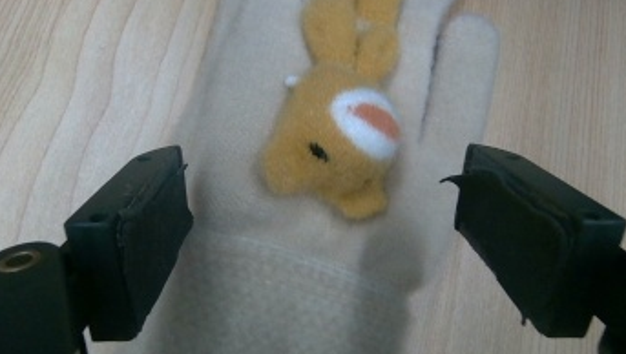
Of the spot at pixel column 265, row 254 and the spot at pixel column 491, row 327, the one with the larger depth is the spot at pixel column 491, row 327.
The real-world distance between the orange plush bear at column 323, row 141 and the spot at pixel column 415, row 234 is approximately 4 centimetres.
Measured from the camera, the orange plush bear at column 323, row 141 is 10 centimetres away.
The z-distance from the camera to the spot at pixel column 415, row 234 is 12 centimetres.
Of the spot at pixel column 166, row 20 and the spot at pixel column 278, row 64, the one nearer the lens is the spot at pixel column 278, row 64.
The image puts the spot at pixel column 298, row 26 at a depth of 13 centimetres.
